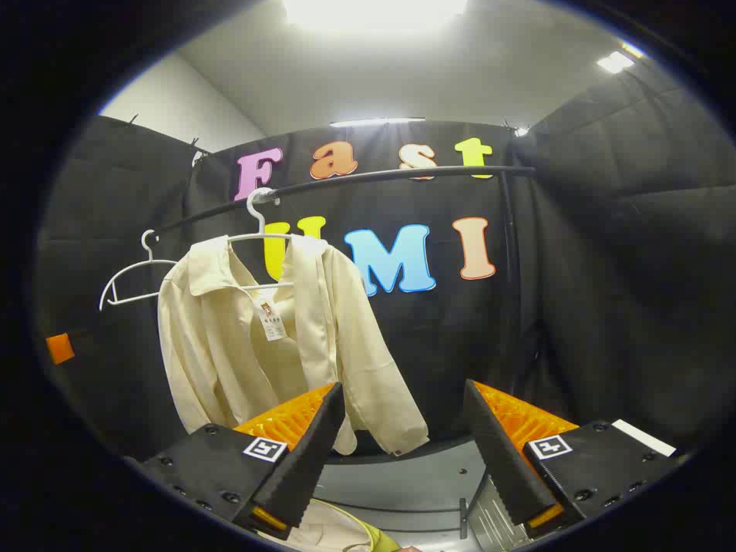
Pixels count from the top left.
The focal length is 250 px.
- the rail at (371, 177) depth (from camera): 35.6 centimeters
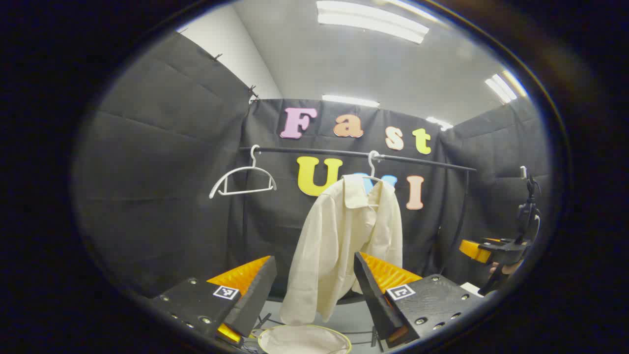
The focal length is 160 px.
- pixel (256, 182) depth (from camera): 114.5 centimeters
